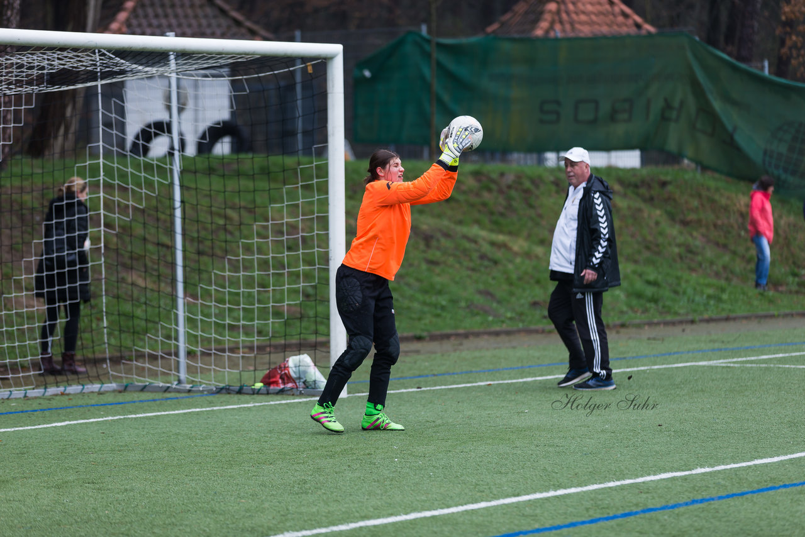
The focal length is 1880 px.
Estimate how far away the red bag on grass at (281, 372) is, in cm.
1739.1
